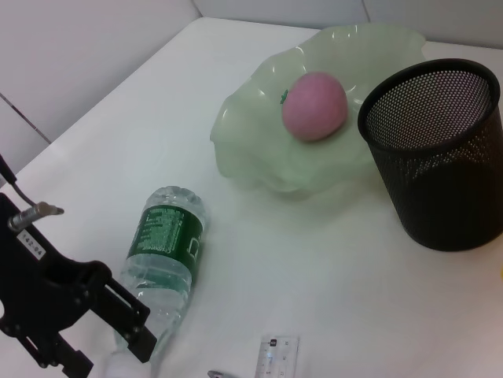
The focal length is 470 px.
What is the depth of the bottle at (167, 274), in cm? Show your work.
Actual size: about 5.8 cm
Edge pixels: (125, 263), (191, 281)
Apparent size = sqrt((191 - 125)^2 + (281 - 263)^2) = 68 px
Distance from the camera = focal length * actual size / apparent size = 470 * 5.8 / 68 = 40.1 cm
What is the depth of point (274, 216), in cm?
43.8
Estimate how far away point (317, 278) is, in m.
0.371
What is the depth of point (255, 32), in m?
0.718
